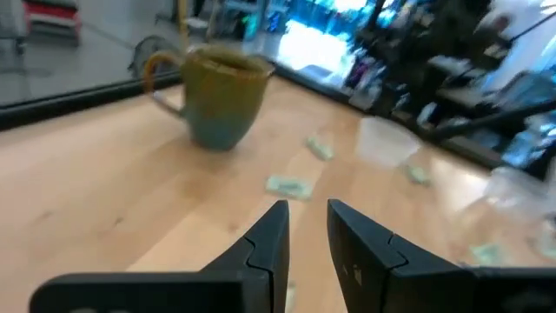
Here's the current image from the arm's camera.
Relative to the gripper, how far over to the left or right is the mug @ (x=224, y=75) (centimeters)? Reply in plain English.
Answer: It comes to 7.2 centimetres left.
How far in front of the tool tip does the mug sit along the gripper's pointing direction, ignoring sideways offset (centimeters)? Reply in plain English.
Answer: 22.3 centimetres or so.
